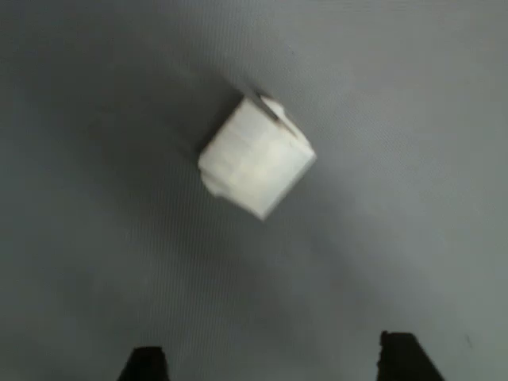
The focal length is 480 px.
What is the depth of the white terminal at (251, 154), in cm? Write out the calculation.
Actual size ≈ 2.9 cm
Edge pixels: (216, 123), (291, 188)
Size in pixels = √((291 − 216)² + (188 − 123)²) = 99 px
Distance from the camera = focal length × actual size / size in pixels = 480 × 2.9 / 99 = 14.1 cm
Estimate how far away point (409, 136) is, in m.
0.146
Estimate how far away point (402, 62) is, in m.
0.139
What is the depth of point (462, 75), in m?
0.141
